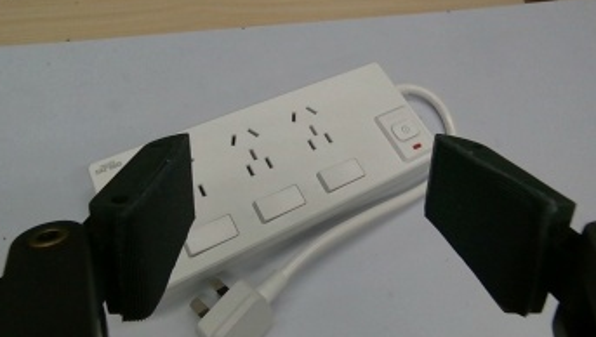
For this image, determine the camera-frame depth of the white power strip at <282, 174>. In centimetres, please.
Along the camera's viewing axis, the white power strip at <282, 174> is 23.1 cm out.
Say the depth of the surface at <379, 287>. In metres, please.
From the viewpoint of this photo, the surface at <379, 287> is 0.236 m away.
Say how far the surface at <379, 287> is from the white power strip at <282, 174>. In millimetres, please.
The surface at <379, 287> and the white power strip at <282, 174> sit about 92 mm from each other.
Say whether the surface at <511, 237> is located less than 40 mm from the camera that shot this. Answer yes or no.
no
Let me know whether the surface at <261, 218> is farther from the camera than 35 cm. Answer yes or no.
no
